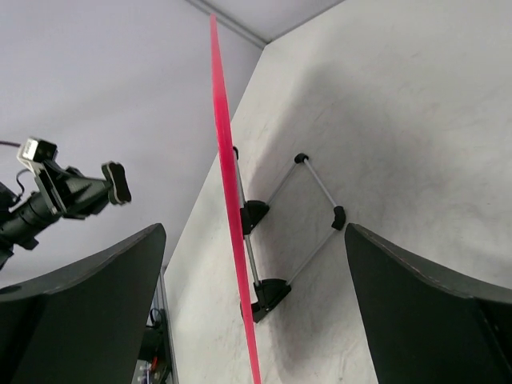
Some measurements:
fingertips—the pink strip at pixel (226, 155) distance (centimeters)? 3.9 centimeters
